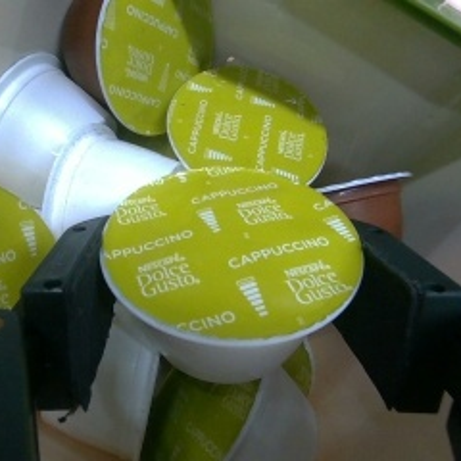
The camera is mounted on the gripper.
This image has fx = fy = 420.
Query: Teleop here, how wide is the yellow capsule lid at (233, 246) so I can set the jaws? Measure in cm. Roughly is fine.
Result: Approximately 5 centimetres
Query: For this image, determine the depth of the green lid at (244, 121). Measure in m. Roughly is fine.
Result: Approximately 0.14 metres
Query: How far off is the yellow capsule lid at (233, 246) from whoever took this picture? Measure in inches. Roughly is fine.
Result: Approximately 3 inches
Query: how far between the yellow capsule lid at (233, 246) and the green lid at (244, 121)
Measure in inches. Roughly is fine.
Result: Approximately 3 inches
